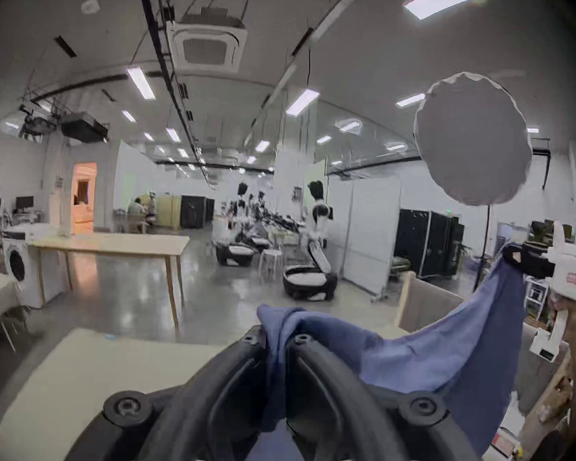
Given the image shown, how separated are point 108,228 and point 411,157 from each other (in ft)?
35.843

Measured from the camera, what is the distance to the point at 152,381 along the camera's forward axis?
49.5 centimetres

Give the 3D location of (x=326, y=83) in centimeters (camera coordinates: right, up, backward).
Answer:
(123.5, 442.9, -496.4)

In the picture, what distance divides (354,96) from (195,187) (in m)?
6.761

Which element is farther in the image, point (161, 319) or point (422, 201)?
point (422, 201)

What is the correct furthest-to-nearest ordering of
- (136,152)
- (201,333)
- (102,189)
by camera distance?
(136,152), (102,189), (201,333)

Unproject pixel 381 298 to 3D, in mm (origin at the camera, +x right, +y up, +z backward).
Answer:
(1396, -990, -2665)

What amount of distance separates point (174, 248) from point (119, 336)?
0.930 m

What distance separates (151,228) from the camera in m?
6.029

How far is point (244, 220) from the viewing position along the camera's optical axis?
11.685 ft

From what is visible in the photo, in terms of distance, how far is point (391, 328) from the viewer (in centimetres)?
112.2

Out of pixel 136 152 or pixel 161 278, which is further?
pixel 136 152

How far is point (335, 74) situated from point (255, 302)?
595.9 centimetres

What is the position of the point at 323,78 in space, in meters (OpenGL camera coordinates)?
(1.115, 4.433, -4.711)

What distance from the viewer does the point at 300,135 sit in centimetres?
578.9

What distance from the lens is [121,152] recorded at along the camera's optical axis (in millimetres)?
4712

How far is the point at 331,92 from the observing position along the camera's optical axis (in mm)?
5433

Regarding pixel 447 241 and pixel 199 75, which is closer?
pixel 447 241

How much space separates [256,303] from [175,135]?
6.634 m

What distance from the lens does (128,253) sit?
1.210 m

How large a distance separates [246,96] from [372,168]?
20.359 ft

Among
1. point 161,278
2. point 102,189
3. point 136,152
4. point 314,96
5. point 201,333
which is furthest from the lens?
point 136,152

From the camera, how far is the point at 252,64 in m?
4.244
